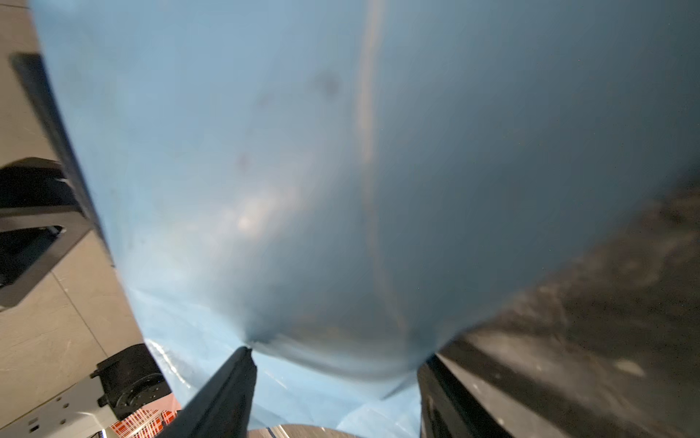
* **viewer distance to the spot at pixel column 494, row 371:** 8.4 centimeters.
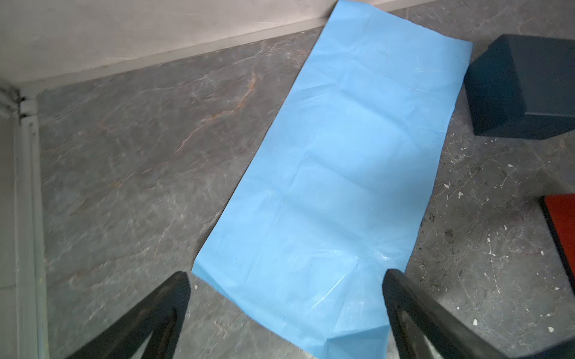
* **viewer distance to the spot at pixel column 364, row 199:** 30.9 centimeters.
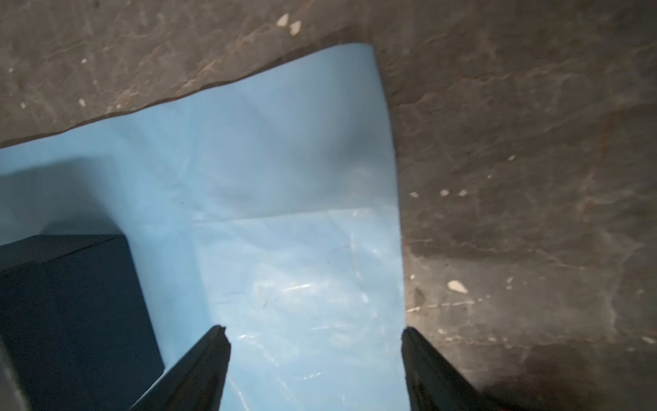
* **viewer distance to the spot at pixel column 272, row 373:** 17.1 centimeters.
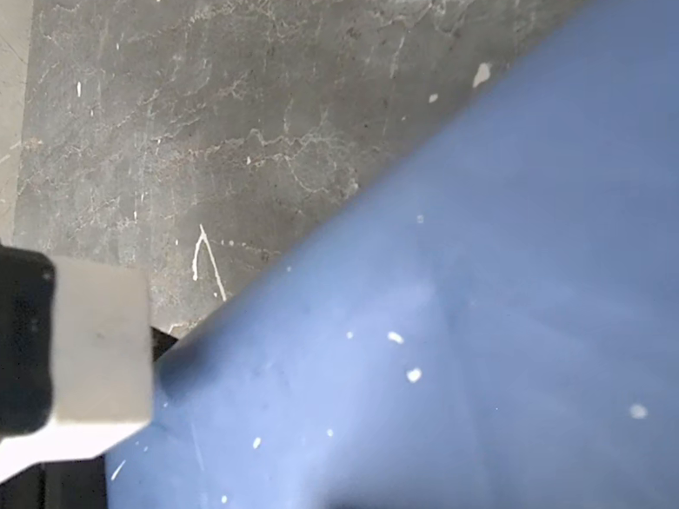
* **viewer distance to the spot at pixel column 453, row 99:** 16.5 centimeters.
